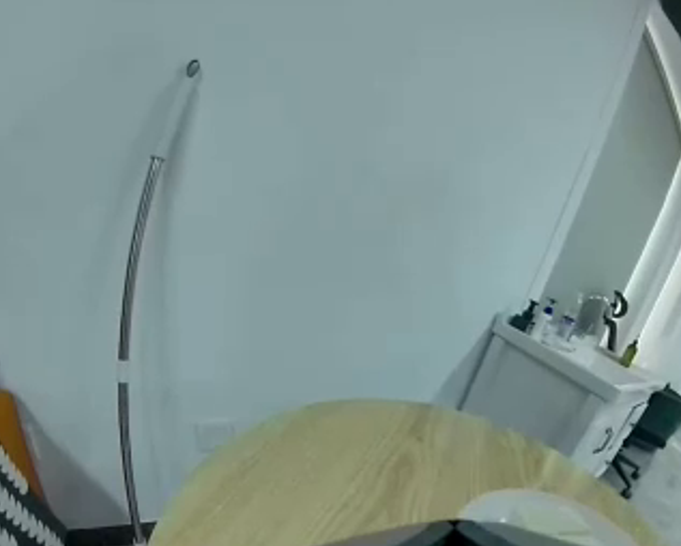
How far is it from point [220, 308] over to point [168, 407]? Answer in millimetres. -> 248 millimeters
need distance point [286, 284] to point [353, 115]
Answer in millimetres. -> 368 millimeters
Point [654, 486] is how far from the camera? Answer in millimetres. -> 1194 millimeters
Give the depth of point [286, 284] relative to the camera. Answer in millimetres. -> 724 millimeters
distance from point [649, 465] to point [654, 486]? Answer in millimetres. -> 312 millimeters
